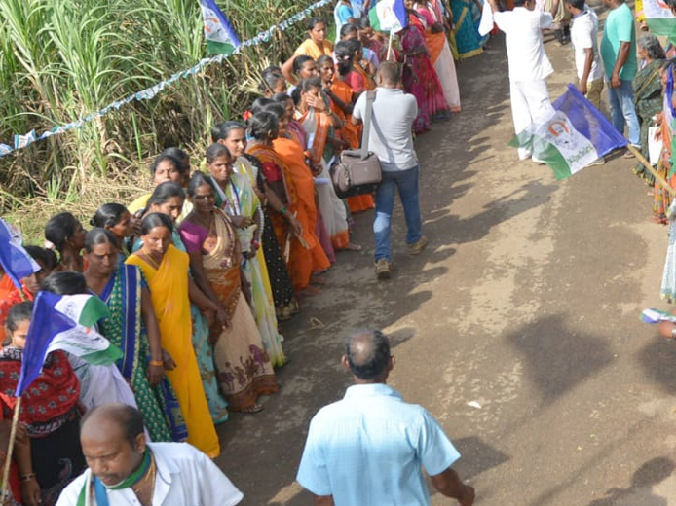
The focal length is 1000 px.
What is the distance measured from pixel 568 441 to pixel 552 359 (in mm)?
872

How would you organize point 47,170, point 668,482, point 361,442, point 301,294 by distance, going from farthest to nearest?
point 47,170
point 301,294
point 668,482
point 361,442

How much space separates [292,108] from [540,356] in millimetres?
2540

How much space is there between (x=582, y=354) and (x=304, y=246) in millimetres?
2112

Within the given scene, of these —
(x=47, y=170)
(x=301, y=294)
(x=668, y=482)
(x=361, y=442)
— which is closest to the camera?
(x=361, y=442)

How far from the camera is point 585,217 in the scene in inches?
313

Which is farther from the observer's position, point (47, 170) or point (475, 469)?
point (47, 170)

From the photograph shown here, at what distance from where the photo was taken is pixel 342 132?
28.4 feet

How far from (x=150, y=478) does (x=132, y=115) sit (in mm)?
6281

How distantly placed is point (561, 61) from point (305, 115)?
6.21m

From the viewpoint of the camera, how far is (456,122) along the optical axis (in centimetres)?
1090

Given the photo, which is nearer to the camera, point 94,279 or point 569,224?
point 94,279

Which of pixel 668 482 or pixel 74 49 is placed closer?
pixel 668 482

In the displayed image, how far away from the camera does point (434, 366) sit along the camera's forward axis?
237 inches

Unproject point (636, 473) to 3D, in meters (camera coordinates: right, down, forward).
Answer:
(1.43, 1.05, 4.78)

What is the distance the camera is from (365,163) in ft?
22.9

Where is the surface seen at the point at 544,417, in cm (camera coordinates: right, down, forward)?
(110, 88, 535)

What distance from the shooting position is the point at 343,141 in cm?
822

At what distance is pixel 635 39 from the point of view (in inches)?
331

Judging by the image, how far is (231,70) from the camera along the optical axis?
10.3 m

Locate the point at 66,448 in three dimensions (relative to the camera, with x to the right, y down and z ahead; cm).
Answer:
(-116, 83, 439)

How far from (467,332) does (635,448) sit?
1.62 meters

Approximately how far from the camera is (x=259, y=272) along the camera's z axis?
6.13 meters
